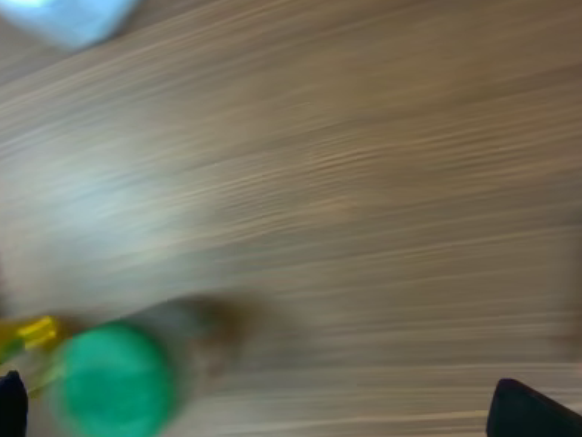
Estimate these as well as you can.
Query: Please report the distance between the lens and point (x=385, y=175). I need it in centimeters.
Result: 27.7cm
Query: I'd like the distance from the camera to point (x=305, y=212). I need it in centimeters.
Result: 28.8cm
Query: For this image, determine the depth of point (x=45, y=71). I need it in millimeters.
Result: 328mm
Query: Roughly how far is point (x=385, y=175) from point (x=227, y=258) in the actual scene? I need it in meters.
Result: 0.108m
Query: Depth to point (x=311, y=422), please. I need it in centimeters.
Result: 28.9cm
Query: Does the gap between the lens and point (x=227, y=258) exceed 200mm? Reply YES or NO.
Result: YES
